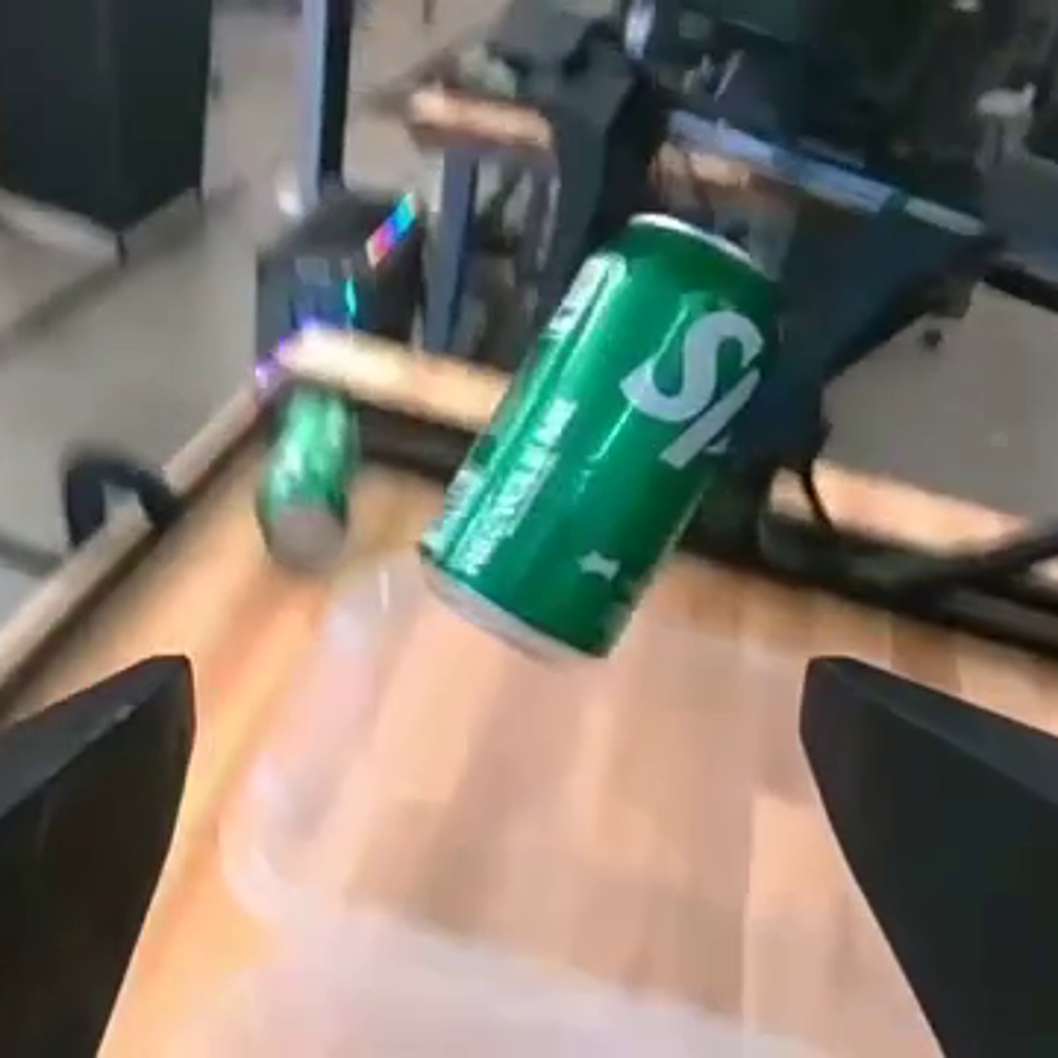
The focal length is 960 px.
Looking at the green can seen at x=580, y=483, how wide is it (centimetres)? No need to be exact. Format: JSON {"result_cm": 6}
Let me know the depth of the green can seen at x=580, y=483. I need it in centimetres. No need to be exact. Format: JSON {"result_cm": 25}
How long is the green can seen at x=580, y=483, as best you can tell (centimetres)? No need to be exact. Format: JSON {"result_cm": 12}
